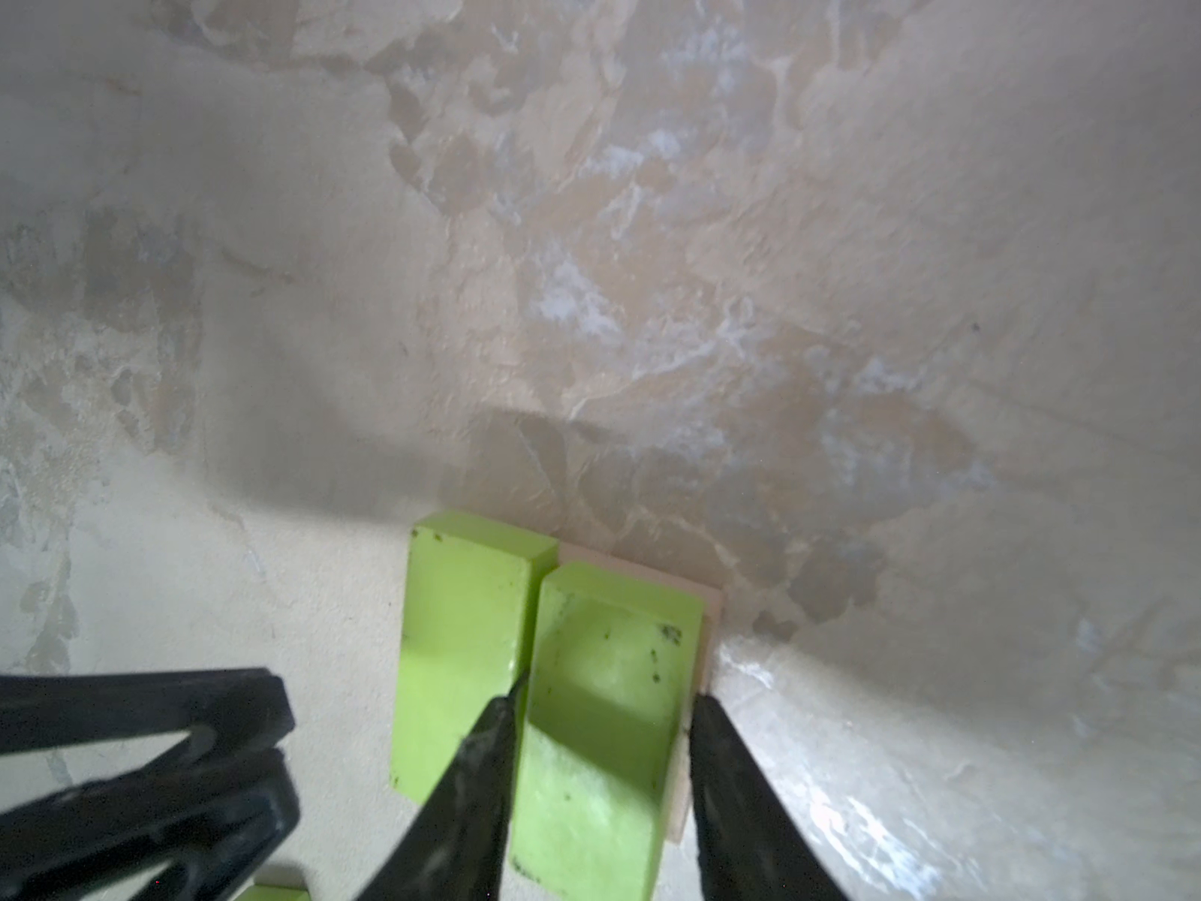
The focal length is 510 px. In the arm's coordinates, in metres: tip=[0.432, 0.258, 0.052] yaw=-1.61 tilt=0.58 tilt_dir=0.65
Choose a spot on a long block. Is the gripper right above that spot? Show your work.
Long block: at (608, 703)
Where the gripper would land: (599, 731)
Error right in the image ≈ 0.002 m
Error up in the image ≈ 0.006 m
Image right, in the arm's axes = (cos(yaw), sin(yaw)) = (cos(-1.61), sin(-1.61)) = (-0.039, -0.999)
Image up, in the arm's axes = (-sin(yaw), cos(yaw)) = (0.999, -0.039)
Move = error right * image right + error up * image up = 0.002 * (-0.039, -0.999) + 0.006 * (0.999, -0.039) = (0.006, -0.002) m
Goal = tip + move = (0.432, 0.258) + (0.006, -0.002) = (0.438, 0.256) m
Length of the move = sqrt(0.006^2 + (-0.002)^2) = 0.006 m
Lined up (within 0.02 m)? 0.006 < 0.02, so yes
